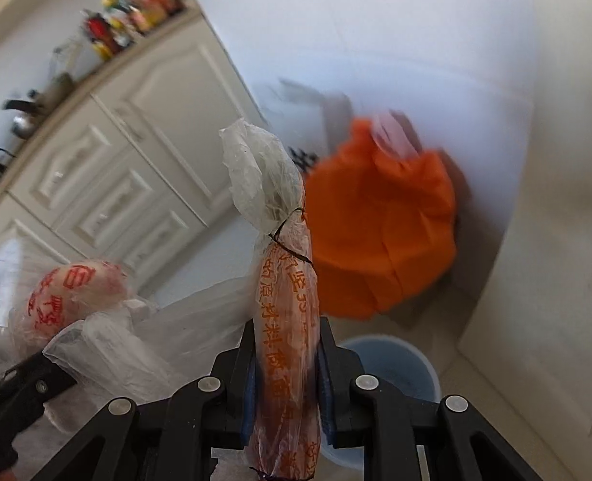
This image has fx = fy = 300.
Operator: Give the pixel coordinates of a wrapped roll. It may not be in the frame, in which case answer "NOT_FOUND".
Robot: (288, 319)
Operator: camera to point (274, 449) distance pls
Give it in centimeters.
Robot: 7.8
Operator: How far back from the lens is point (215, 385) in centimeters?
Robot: 7.3
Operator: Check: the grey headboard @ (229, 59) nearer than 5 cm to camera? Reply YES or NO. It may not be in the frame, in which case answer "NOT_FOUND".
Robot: NOT_FOUND
